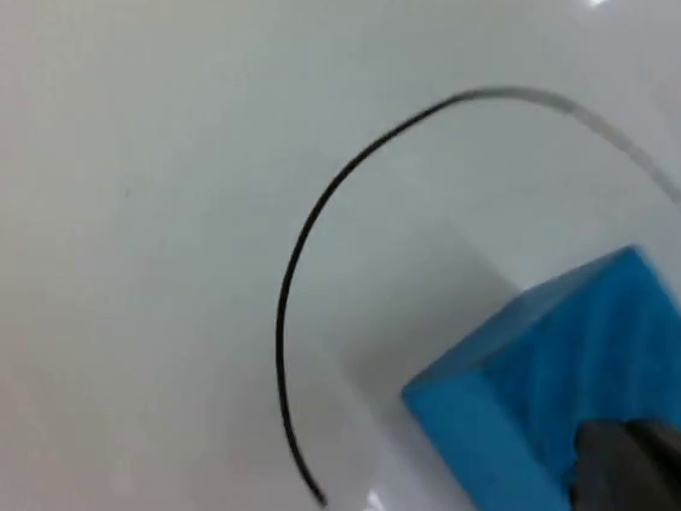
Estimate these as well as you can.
depth margin the spot at column 298, row 317 over the blue cube at pixel column 546, row 390 (cm): 4.6
depth of the spot at column 404, row 460 (cm): 20.4
the spot at column 599, row 91 camera distance (cm): 25.1
depth at the spot at column 160, row 450 (cm): 19.1
the spot at column 647, row 410-the spot at column 5, row 181 closer to camera: spot at column 647, row 410
the spot at column 35, row 251 range from camera (cm): 19.5
spatial distance the spot at column 404, row 460 to the spot at column 35, row 251 (cm): 11.3
